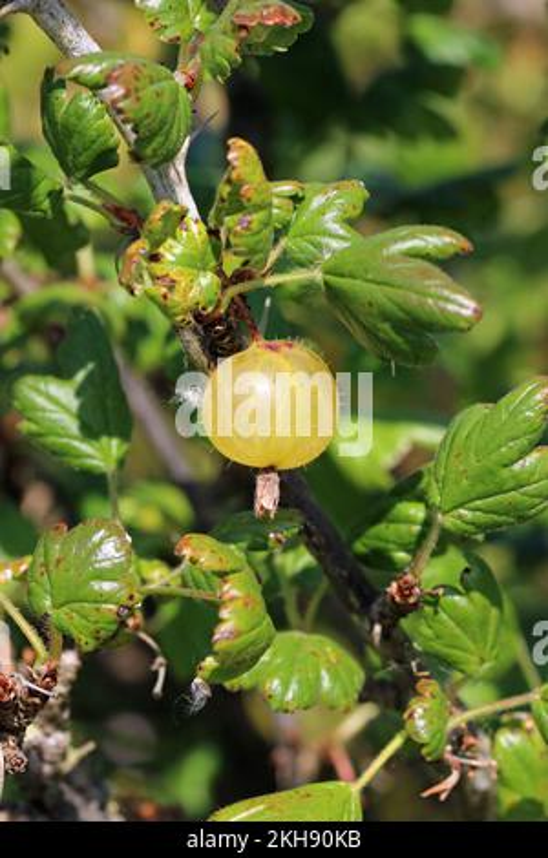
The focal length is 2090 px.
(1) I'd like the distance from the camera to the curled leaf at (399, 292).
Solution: 0.254 m.
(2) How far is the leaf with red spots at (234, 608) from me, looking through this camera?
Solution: 0.259 m.
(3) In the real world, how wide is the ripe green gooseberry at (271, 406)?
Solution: 0.017 m.
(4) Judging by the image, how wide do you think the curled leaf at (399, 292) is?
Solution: 0.020 m.
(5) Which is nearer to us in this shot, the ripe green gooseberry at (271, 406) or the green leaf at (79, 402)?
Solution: The ripe green gooseberry.
